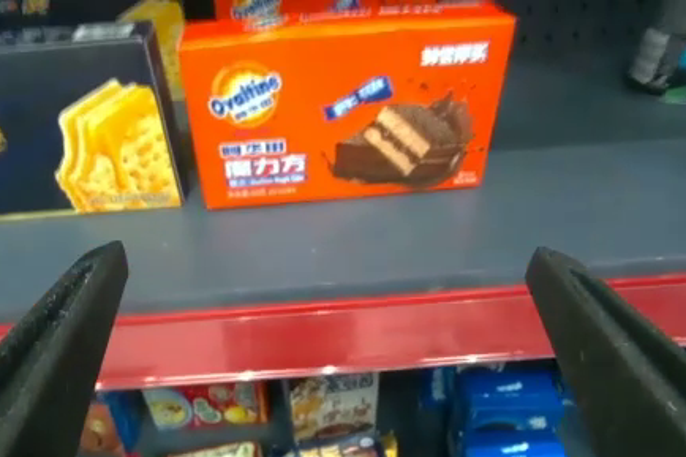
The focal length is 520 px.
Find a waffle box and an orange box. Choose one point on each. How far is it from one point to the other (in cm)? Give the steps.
Waffle box: at (24, 116), depth ≈ 28.8 cm
Orange box: at (343, 100), depth ≈ 28.8 cm
Difference across the image ≈ 17.9 cm
Depth difference = 28.8 - 28.8 = 0.0 cm
Straight-line distance = sqrt(difference across the image^2 + depth difference^2) = sqrt(17.9^2 + 0.0^2) = 17.9 cm
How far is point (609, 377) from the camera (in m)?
0.09
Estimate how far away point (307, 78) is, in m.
0.28
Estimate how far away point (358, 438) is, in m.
0.51
